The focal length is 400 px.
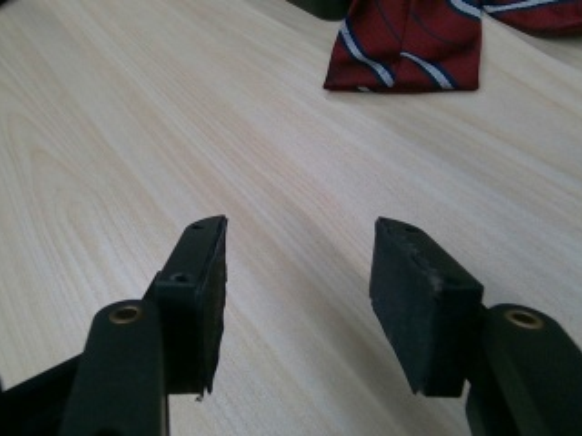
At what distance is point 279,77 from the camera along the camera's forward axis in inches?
7.67

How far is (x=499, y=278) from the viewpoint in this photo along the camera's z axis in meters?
0.140

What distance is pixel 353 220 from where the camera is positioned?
159 mm

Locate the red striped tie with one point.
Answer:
[411, 44]

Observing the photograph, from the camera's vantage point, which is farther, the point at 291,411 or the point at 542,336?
the point at 291,411

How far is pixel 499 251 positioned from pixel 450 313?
0.085 metres

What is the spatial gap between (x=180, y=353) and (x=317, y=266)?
88 millimetres

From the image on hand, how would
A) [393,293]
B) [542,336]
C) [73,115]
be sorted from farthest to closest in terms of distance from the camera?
[73,115] → [393,293] → [542,336]

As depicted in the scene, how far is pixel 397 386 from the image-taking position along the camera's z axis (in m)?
0.133

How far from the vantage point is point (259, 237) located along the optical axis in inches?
6.48

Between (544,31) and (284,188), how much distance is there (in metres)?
0.125

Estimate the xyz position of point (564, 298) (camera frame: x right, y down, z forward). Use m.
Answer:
(0.088, 0.026, 0.134)

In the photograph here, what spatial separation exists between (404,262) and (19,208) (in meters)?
0.207

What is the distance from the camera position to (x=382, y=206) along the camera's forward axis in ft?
0.521

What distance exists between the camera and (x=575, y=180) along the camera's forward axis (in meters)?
0.147

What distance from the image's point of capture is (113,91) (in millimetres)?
218

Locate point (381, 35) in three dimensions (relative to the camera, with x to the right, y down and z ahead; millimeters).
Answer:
(41, -84, 185)

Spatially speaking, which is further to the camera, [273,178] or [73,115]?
[73,115]
